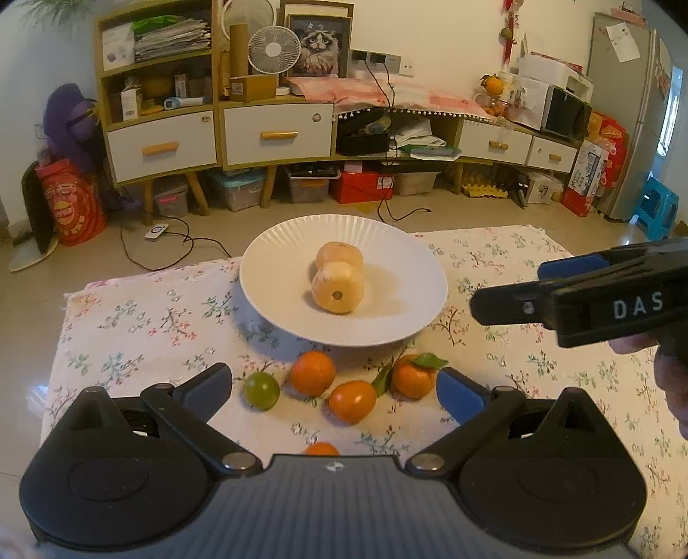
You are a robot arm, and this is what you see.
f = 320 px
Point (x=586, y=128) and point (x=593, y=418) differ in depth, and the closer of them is point (x=593, y=418).
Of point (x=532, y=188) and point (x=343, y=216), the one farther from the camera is point (x=532, y=188).
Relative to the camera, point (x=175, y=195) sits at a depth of 39.7 inches.
